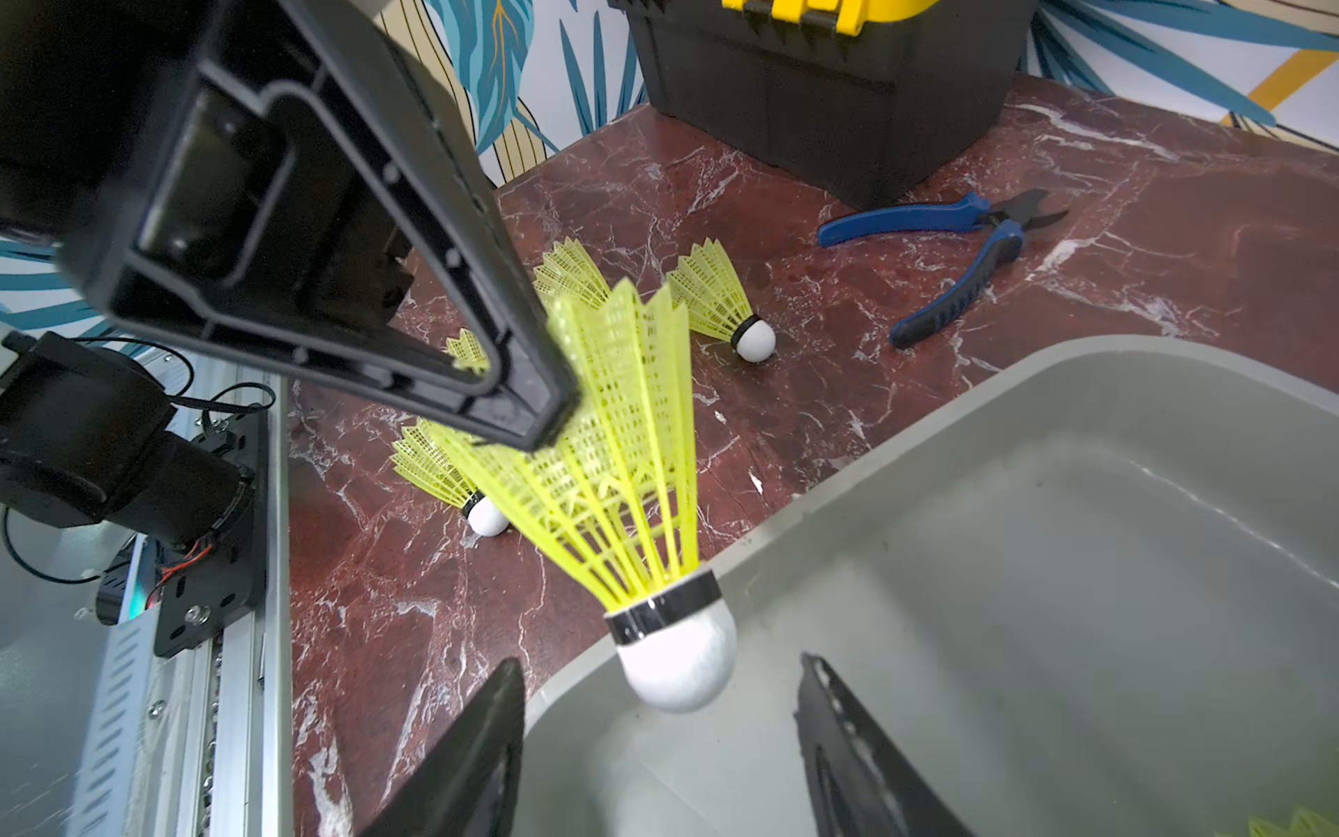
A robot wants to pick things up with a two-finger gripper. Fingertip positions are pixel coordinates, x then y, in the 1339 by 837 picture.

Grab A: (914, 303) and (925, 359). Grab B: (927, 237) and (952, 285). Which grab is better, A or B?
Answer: A

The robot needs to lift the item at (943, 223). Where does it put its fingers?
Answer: [[960, 252], [1038, 259]]

